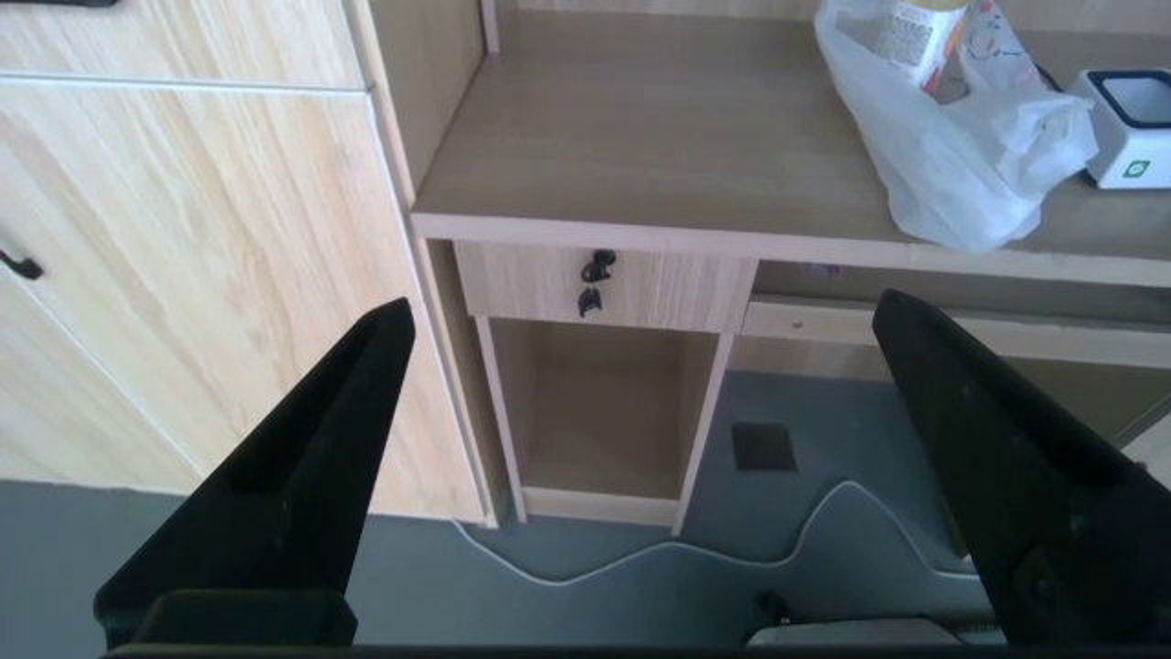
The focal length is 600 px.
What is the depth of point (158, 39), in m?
0.400
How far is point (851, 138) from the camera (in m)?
0.575
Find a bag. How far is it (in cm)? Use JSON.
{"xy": [974, 156], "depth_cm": 42.7}
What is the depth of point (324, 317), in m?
0.589
